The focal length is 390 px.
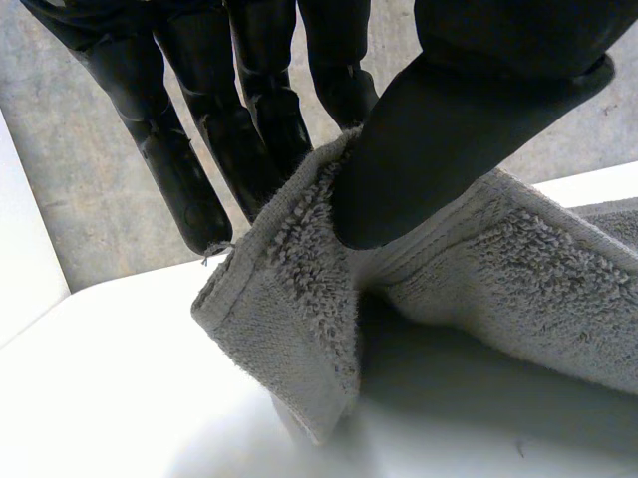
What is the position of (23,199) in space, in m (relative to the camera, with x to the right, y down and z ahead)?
(-0.418, -0.060, 0.547)

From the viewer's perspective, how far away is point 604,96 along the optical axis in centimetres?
70.2

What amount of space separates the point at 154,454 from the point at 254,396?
62mm

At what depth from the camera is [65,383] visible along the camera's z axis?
323 mm

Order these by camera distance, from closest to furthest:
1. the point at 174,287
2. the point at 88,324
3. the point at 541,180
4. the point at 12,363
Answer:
the point at 12,363, the point at 88,324, the point at 174,287, the point at 541,180

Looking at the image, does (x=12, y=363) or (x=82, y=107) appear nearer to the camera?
(x=12, y=363)

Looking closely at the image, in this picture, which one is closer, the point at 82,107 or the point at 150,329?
the point at 150,329

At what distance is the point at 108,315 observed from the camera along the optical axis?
1.544 ft

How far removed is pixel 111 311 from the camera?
1.576ft

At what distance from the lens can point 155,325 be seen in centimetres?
40.5

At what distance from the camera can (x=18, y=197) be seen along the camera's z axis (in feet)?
1.765

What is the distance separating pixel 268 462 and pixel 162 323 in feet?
0.847

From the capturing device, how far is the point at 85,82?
563 mm

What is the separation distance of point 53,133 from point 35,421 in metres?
0.452

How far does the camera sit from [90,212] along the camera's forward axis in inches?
23.77

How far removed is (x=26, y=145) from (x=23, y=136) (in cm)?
1.3

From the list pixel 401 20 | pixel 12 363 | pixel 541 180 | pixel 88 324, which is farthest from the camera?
pixel 541 180

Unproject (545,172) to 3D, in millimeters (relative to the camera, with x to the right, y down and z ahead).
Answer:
(417, -129, 717)

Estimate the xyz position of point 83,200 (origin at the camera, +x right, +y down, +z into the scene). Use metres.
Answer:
(-0.365, -0.064, 0.598)

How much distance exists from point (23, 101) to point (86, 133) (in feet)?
0.295

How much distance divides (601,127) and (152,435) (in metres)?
0.852

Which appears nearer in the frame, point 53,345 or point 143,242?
point 53,345

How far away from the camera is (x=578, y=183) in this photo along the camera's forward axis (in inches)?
26.32
